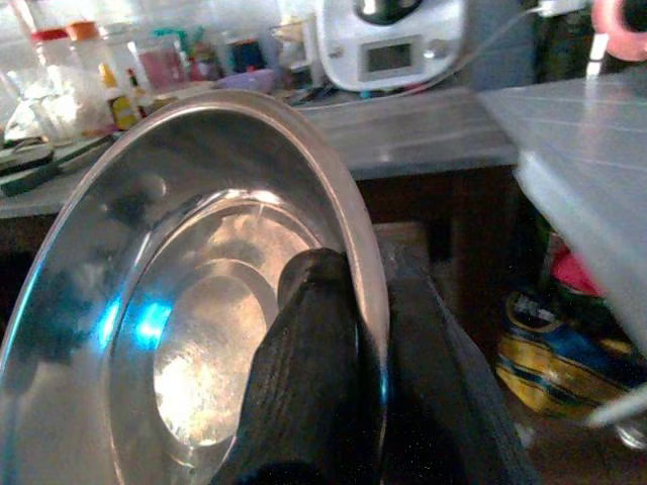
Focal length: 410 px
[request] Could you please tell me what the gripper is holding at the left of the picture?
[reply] It is a shiny metal dish with a wide rim.
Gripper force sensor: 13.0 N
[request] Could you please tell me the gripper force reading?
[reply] 13.0 N
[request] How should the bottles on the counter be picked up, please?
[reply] Gently and upright, to avoid spills.
[request] I'd like the distance from the camera to the spot at (390,178).
[reply] 45.8 cm
[request] Estimate the distance from the camera to the steel plate located at (182,302).
[reply] 16.0 cm
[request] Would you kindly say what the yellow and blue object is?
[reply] It looks like a yellow and blue bag or packet.
